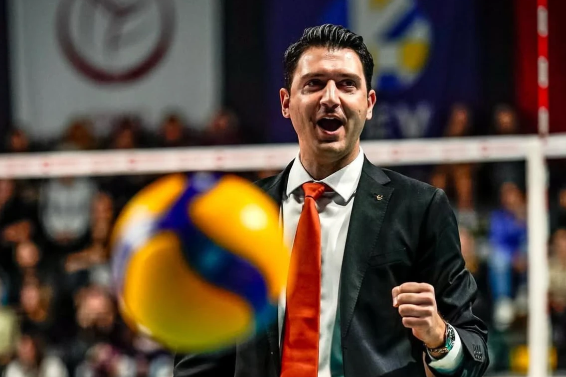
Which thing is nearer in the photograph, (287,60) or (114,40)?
(287,60)

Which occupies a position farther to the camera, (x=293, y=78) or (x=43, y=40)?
(x=43, y=40)

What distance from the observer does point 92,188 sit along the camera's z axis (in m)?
13.0

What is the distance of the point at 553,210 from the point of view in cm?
1286

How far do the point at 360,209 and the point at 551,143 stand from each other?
174 inches

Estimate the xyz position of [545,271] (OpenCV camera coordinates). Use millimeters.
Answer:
(1227, 389, 8357)

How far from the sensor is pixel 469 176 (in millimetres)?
11735

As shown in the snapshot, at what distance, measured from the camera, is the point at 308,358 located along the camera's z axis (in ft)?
12.5

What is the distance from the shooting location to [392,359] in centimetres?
384

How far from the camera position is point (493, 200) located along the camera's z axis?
1160 centimetres

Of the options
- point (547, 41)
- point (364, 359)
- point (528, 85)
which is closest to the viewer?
point (364, 359)

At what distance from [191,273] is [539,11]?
16.0 ft

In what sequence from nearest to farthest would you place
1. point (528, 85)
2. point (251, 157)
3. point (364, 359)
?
point (364, 359)
point (251, 157)
point (528, 85)

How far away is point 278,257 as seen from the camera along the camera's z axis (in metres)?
3.69

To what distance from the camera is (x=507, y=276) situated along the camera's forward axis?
11169mm

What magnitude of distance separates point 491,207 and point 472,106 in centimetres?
529

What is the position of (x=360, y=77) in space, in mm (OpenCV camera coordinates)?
(179, -257, 4142)

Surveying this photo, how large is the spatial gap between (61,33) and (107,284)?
6.96 metres

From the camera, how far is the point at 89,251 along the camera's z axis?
38.4ft

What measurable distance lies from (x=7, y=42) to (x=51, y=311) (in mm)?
7463

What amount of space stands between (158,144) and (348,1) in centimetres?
247

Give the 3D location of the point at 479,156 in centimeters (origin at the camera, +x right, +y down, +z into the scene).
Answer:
(93, -15, 852)

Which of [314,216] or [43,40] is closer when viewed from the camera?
[314,216]
